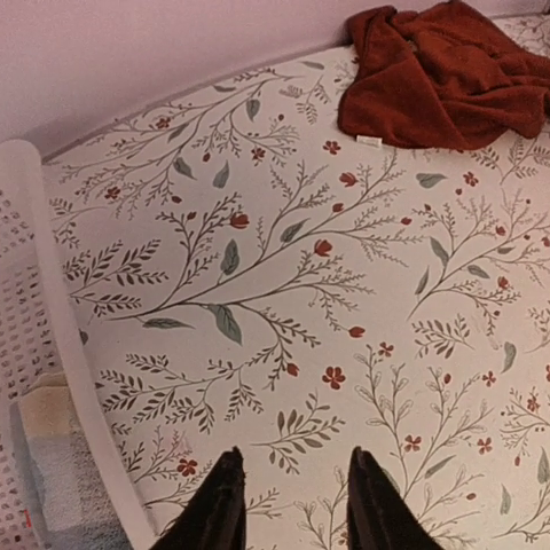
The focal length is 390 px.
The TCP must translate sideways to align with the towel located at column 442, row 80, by 15.7 centimetres to the right.
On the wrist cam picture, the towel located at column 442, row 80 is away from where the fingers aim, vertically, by 11.3 centimetres up.
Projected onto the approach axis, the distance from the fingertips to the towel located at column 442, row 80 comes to 35.8 centimetres.
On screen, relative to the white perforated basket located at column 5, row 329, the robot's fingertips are lower.
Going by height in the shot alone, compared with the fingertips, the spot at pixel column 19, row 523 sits lower.
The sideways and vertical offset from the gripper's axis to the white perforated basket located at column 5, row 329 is 25.8 centimetres to the left and 8.0 centimetres down.
